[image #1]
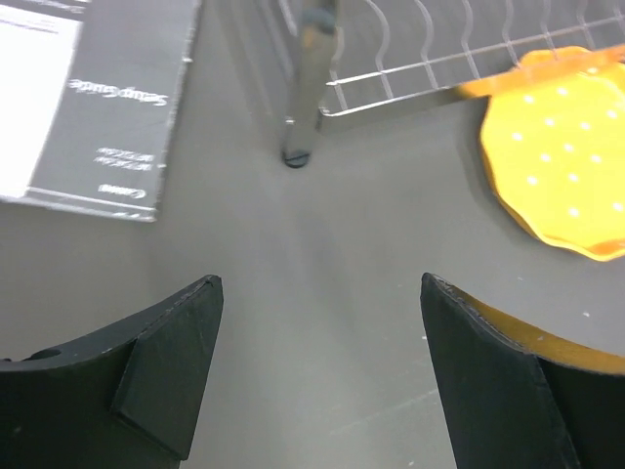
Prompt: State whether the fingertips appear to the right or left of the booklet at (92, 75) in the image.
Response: right

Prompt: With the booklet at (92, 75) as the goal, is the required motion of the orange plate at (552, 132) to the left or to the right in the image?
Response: left

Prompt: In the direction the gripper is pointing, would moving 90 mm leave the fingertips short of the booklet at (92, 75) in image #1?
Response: yes

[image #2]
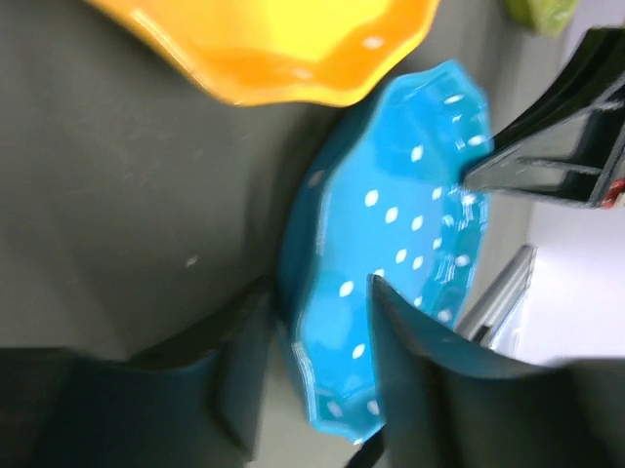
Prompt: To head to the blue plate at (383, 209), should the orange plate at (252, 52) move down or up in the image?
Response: down

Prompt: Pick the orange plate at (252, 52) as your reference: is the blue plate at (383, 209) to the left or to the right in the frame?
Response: right

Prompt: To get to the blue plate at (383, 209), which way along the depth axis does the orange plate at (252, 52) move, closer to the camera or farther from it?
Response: farther

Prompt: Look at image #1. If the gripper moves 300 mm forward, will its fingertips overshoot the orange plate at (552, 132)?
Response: yes

